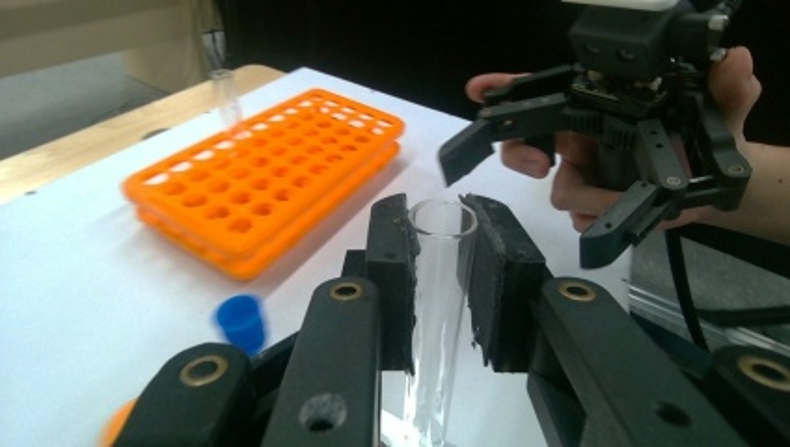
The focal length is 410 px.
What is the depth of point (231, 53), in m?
1.45
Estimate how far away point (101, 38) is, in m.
1.45
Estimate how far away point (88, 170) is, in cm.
38.4
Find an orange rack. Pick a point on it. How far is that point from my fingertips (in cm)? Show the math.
Where the fingertips would meet: at (430, 230), depth: about 11.2 cm
Orange rack: at (237, 194), depth: about 30.9 cm
Ahead = object depth - fingertip depth = 30.9 - 11.2 = 19.7 cm
Right of the fingertips: about -13.0 cm
Down from the fingertips: about -2.4 cm
Total distance = sqrt(ahead^2 + right^2 + down^2) = sqrt(19.7^2 + (-13.0)^2 + (-2.4)^2) = 23.7 cm
